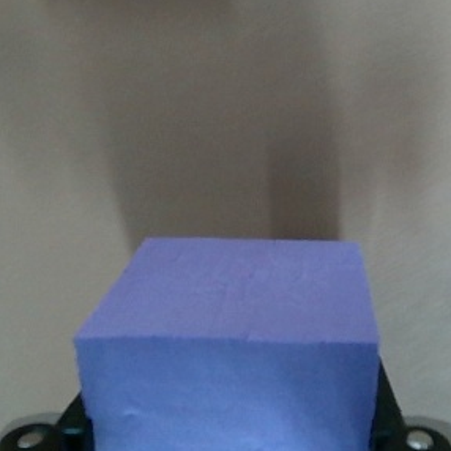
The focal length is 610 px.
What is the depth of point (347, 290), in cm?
13.5
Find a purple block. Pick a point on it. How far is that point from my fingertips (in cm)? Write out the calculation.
Where the fingertips would meet: at (242, 405), depth ≈ 16.4 cm
Purple block: at (229, 352), depth ≈ 11.4 cm
Ahead = object depth - fingertip depth = 11.4 - 16.4 = -5.0 cm
Right of the fingertips ≈ 0.1 cm
Down from the fingertips ≈ -2.9 cm
Straight-line distance = √(ahead² + right² + down²) = √((-5.0)² + 0.1² + (-2.9)²) = 5.8 cm
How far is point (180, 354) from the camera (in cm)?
11.4
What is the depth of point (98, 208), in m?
0.203
